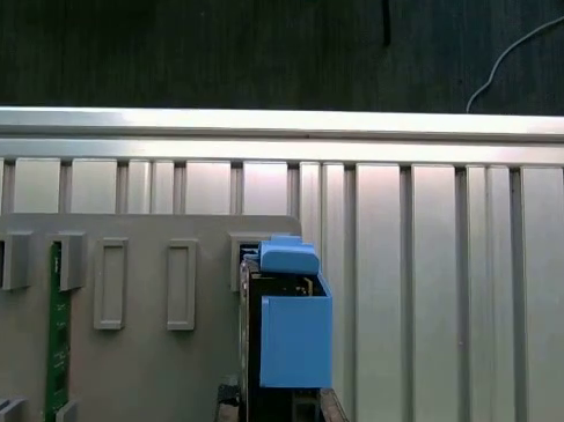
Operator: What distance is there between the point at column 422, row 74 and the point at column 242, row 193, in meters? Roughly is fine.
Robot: Just about 1.03 meters.
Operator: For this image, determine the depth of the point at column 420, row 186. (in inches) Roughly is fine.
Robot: 13 inches or so.
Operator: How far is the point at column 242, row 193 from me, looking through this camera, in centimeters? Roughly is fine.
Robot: 32 centimeters, roughly.
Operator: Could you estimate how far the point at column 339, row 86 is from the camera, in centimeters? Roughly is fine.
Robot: It's about 118 centimeters away.
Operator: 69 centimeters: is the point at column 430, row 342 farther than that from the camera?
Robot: No
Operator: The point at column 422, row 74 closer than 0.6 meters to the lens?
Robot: No
